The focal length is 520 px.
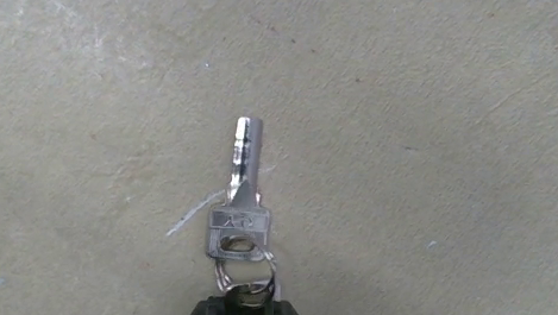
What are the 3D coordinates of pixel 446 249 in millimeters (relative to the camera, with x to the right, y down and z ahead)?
(50, 27, 154)

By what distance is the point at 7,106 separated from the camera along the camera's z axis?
14.2 centimetres

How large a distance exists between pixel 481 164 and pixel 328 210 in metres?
0.046

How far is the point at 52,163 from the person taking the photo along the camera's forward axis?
0.474 feet

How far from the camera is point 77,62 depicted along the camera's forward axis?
0.143 m

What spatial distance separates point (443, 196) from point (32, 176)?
11.9cm

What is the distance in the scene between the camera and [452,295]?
15.6 centimetres

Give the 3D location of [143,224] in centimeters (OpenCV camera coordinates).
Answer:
(-4.0, 1.9, 14.8)

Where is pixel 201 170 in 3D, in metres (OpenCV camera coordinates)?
(-0.022, 0.004, 0.148)

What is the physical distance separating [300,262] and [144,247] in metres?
0.046

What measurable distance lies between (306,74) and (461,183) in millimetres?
55

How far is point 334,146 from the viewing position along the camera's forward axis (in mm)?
150

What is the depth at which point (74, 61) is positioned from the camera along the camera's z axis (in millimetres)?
143

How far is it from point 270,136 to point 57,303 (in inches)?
3.18

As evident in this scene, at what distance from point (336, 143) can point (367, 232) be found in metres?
0.028

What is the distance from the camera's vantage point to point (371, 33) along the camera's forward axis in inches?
5.81

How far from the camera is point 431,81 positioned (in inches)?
5.90

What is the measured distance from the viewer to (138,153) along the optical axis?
0.146 m
